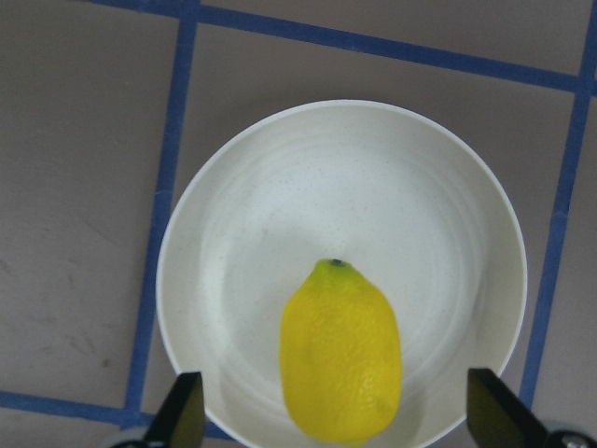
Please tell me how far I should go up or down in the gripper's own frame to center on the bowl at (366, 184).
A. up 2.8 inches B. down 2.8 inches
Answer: A. up 2.8 inches
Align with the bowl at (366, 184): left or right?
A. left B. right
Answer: B. right
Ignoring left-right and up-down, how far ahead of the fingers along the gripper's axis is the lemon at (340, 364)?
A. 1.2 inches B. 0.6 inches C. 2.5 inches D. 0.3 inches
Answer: A. 1.2 inches
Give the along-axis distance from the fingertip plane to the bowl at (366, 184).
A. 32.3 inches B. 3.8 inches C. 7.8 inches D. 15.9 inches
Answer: B. 3.8 inches
